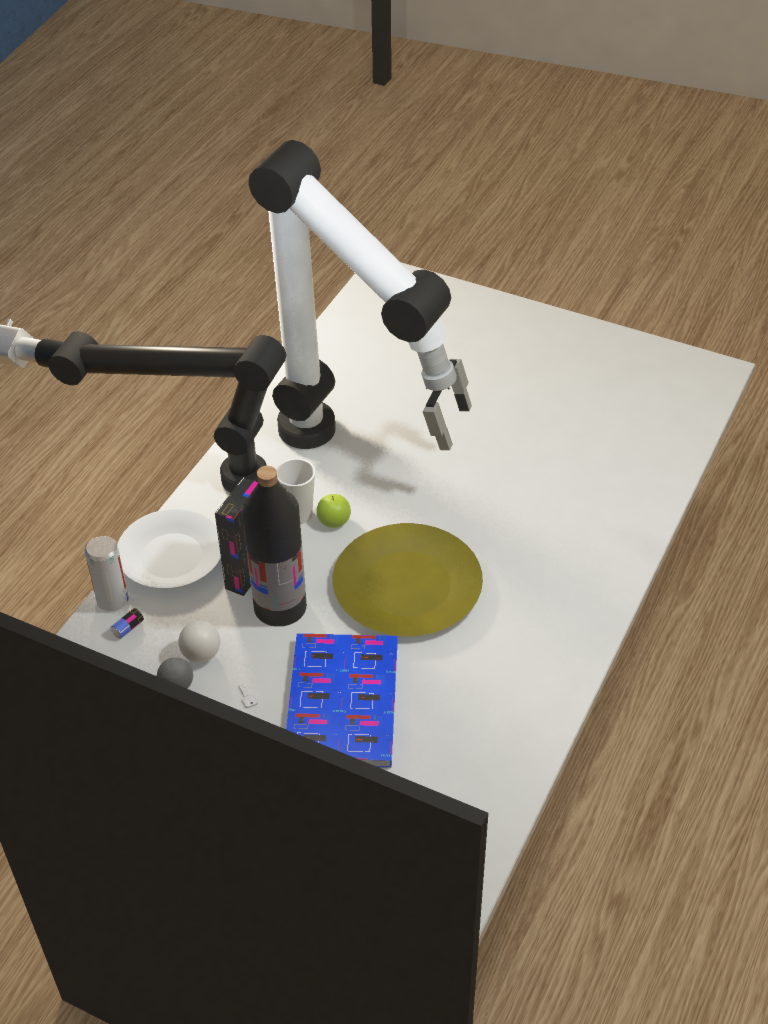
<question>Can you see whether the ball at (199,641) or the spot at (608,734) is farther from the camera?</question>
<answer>the spot at (608,734)</answer>
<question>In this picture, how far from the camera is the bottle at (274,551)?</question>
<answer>2.21 meters</answer>
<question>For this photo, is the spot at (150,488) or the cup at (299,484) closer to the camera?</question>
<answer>the cup at (299,484)</answer>
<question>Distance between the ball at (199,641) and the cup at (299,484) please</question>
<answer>0.34 meters</answer>
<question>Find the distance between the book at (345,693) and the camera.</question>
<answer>2.23 meters</answer>
